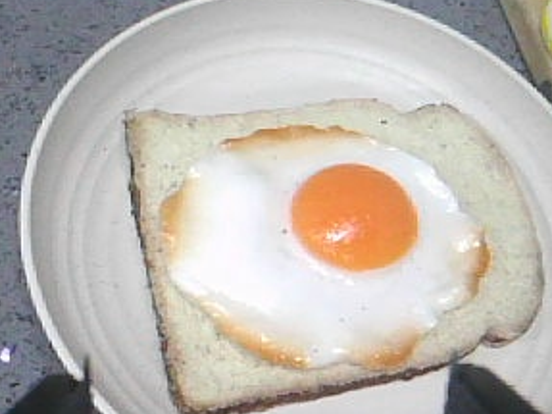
A gripper closing on the fried egg at <320, 241> needs an opening of about 90 millimetres.
The fried egg at <320, 241> lies at roughly 298 millimetres from the camera.
